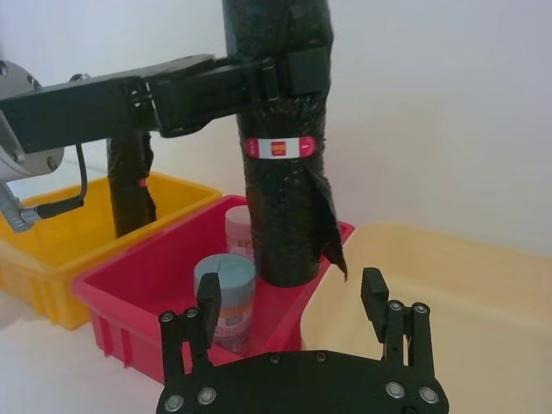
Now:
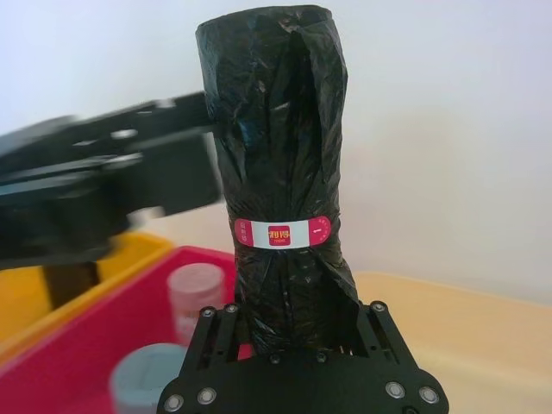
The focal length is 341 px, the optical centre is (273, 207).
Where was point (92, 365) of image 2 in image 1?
[158, 279]
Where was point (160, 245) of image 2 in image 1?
[212, 193]
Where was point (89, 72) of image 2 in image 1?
[147, 39]
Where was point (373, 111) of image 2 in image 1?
[405, 83]
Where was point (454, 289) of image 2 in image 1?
[466, 240]
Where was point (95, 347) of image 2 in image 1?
[161, 265]
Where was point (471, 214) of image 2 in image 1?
[486, 180]
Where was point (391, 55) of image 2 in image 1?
[425, 33]
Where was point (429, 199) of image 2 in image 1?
[449, 165]
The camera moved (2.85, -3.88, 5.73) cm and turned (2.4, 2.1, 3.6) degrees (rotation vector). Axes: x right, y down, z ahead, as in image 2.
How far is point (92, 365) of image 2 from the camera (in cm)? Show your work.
In image 1: (158, 279)
Lens distortion: small
Without the rotation = (158, 279) rotated by (-2.4, -2.1, -3.6) degrees = (148, 303)
Shift in y = 303 − 365 = -62 px
Pixels from centre = 303 − 207 = 96 px
Depth = (focal length × move down − pixels from centre × move ahead) ÷ shift = (341 × (-3.88) − 96 × 5.73) ÷ (-62) = (-1323.08 − 550.08) ÷ (-62) = -1873.16 ÷ (-62) = 30.2 cm
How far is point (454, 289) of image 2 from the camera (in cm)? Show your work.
In image 1: (466, 240)
Lens distortion: small
Without the rotation = (466, 240) rotated by (-2.4, -2.1, -3.6) degrees = (453, 242)
Shift in y = 242 − 289 = -47 px
Pixels from centre = 242 − 207 = 35 px
Depth = (focal length × move down − pixels from centre × move ahead) ÷ shift = (341 × (-3.88) − 35 × 5.73) ÷ (-47) = (-1323.08 − 200.55) ÷ (-47) = -1523.63 ÷ (-47) = 32.4 cm
